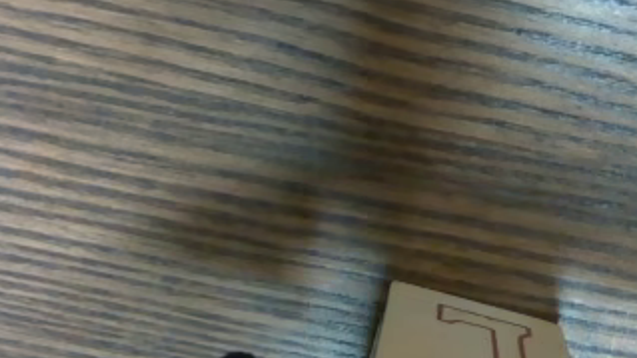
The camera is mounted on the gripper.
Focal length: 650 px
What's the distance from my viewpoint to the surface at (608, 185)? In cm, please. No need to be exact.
10 centimetres
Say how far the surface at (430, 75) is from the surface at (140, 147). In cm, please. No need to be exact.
5 centimetres
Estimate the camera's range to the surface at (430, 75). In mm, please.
103 millimetres
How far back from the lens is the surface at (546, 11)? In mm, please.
96 millimetres
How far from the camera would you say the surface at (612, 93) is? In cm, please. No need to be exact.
10 centimetres
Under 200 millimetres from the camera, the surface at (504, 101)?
yes
